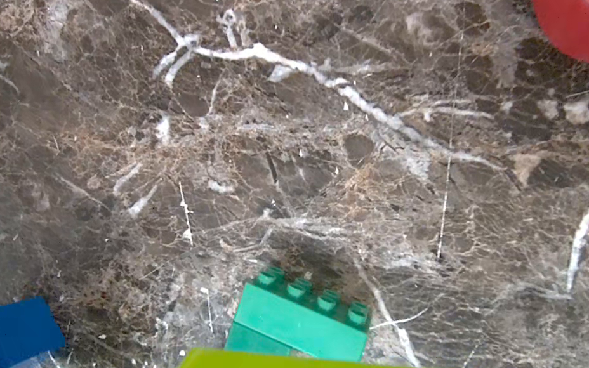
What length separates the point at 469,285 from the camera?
8.43 inches

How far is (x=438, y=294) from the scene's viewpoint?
218 millimetres

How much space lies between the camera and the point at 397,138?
0.227m

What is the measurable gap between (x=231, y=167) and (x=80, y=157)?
0.097 meters

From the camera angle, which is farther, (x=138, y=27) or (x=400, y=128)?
(x=138, y=27)

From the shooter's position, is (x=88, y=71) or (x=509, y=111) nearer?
(x=509, y=111)

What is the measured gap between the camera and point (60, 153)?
27.3 cm

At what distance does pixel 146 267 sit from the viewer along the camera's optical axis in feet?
0.841

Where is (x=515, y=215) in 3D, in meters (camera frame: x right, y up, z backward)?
(0.113, -0.015, -0.211)

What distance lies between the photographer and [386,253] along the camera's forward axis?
22.5 cm

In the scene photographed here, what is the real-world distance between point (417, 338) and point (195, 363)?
16.1 centimetres

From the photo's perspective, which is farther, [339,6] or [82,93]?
[82,93]

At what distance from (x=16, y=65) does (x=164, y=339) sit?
185 millimetres

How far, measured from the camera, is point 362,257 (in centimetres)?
22.7

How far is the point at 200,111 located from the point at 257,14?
0.060 metres

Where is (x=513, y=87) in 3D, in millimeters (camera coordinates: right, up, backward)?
(113, 45, -214)

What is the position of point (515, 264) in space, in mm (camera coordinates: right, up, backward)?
(114, -39, -209)

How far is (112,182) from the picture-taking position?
264mm

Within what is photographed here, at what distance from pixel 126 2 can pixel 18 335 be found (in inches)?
7.39

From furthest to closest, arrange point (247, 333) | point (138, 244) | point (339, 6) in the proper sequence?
point (138, 244), point (339, 6), point (247, 333)

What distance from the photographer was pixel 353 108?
232mm

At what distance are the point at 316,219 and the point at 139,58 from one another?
0.138 m

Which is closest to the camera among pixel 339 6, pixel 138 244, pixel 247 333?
pixel 247 333
